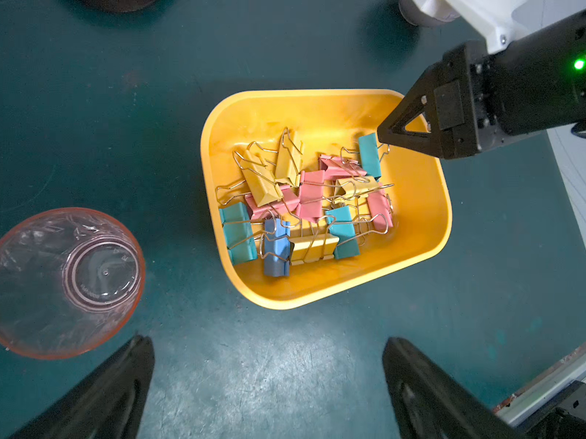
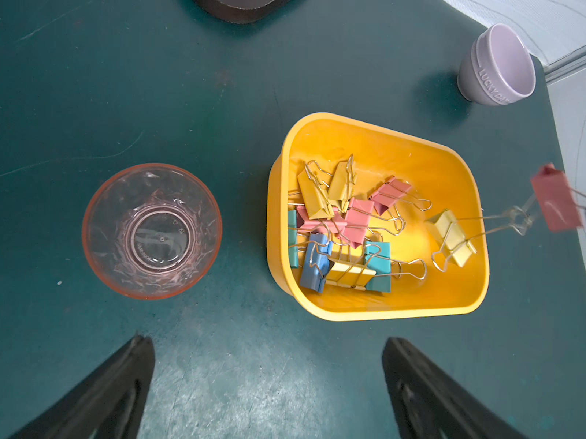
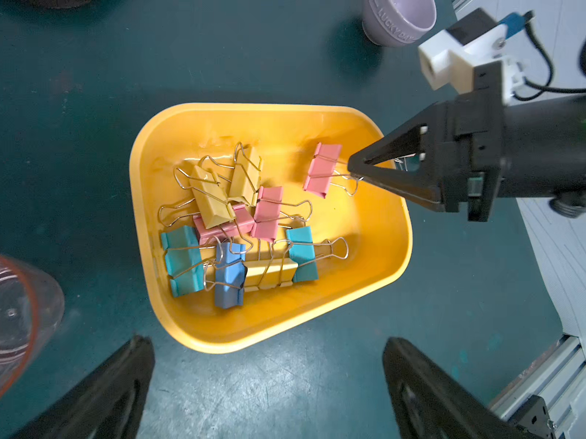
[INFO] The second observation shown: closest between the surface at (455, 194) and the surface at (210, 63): the surface at (210, 63)
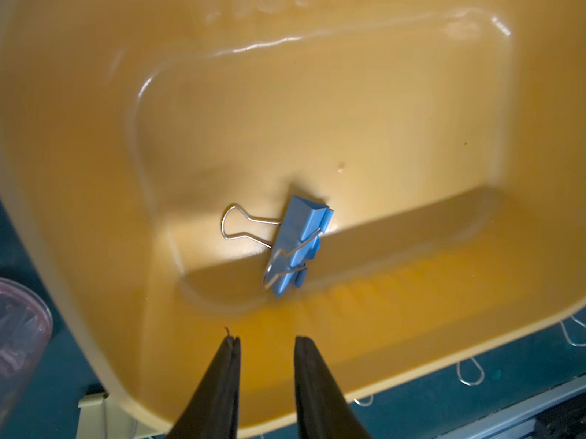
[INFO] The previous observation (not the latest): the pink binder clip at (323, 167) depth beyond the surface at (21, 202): 11 centimetres
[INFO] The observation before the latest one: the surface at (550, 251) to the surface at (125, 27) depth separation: 33 centimetres
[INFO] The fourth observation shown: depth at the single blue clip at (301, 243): 14 centimetres
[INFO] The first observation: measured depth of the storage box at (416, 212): 30 centimetres
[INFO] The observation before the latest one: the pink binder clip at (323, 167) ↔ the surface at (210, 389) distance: 22 centimetres
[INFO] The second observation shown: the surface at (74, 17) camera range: 19 centimetres
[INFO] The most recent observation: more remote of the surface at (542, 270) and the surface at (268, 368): the surface at (542, 270)
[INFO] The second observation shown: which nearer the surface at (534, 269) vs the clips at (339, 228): the clips at (339, 228)
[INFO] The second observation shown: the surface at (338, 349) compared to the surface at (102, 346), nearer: the surface at (102, 346)
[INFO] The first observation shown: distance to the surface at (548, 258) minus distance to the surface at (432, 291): 12 centimetres
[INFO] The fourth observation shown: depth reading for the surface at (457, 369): 25 centimetres
